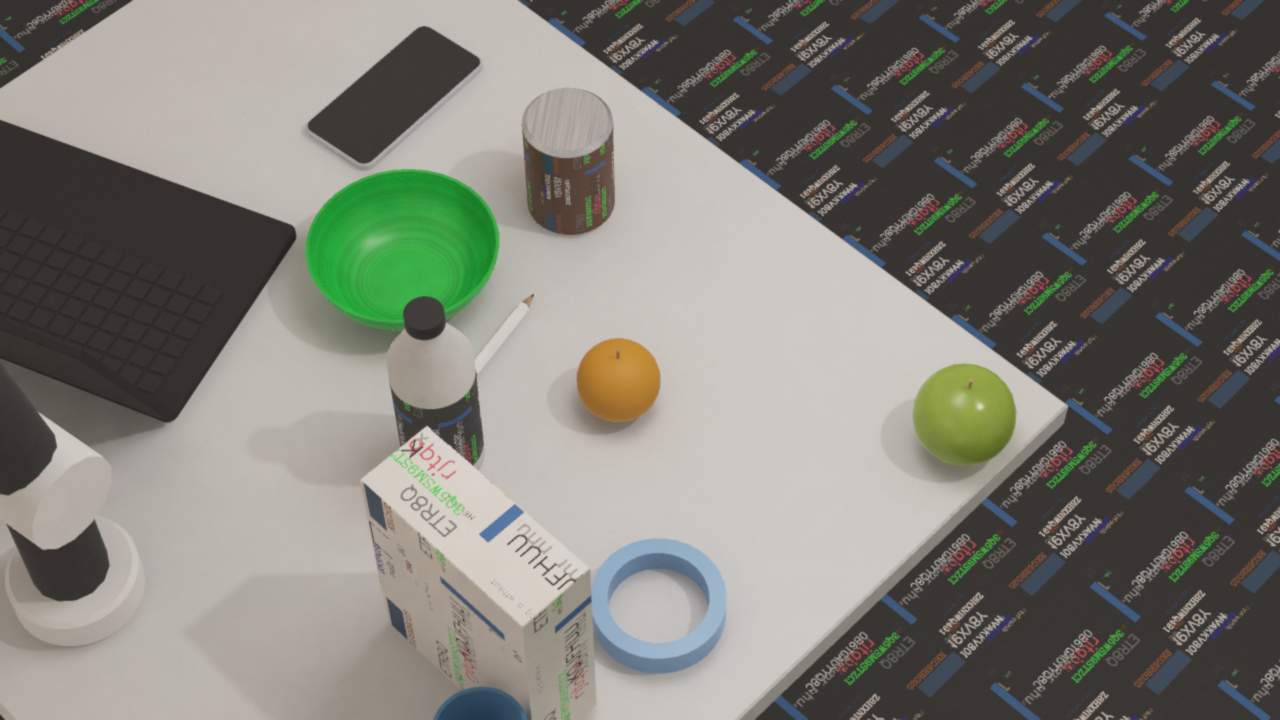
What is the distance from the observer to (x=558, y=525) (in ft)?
5.781

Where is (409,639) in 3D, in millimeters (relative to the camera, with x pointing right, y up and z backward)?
(-171, -207, -1701)

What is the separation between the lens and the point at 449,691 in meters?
1.682

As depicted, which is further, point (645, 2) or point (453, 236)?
point (645, 2)

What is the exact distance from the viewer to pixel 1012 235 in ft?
9.637

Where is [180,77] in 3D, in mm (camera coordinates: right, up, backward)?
(-406, 250, -2026)

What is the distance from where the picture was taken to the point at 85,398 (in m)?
1.832

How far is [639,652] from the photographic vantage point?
1.672m

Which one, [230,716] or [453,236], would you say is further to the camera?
[453,236]

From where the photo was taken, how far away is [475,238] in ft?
6.208

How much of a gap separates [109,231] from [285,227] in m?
0.147

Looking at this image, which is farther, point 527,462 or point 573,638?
point 527,462

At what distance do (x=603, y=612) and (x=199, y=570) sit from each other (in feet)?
1.026

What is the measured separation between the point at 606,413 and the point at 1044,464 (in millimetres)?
1087

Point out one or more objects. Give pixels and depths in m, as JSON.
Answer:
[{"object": "bottle", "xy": [435, 381], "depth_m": 1.669}, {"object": "phone", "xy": [394, 97], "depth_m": 2.001}]

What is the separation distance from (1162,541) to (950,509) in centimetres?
98.8

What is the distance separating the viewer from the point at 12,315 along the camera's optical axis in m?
1.863

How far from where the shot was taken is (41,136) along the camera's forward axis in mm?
1973
